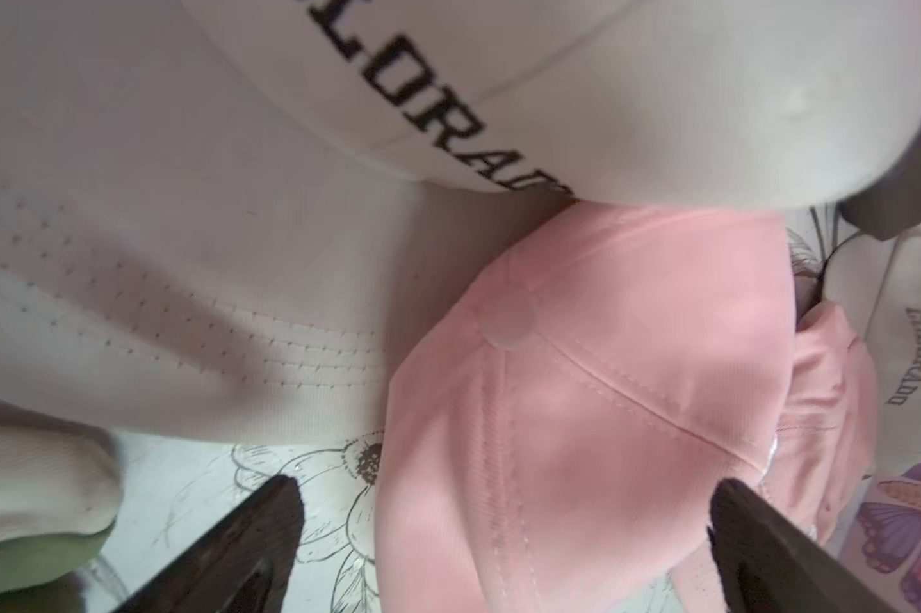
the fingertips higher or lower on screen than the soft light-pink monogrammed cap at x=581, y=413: lower
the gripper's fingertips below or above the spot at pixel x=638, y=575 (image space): above
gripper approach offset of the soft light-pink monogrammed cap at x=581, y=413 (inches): 1
